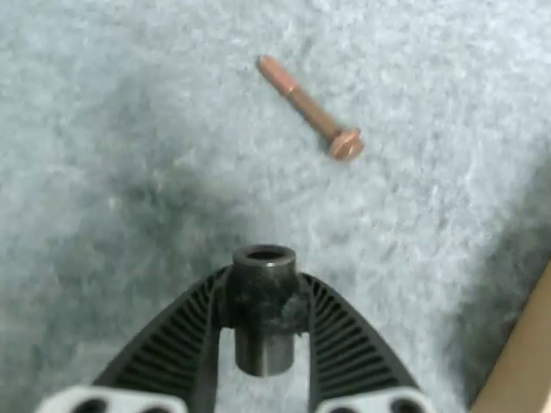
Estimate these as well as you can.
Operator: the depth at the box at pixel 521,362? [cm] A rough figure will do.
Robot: Looks like 15 cm.
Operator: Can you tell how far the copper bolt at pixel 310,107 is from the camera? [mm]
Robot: Roughly 199 mm.
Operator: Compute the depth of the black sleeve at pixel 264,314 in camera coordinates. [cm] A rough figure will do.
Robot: Roughly 11 cm.
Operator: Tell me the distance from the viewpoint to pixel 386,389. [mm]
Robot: Roughly 80 mm.
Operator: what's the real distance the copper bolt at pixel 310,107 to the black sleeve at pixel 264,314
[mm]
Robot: Close to 124 mm.
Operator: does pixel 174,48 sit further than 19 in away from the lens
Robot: no
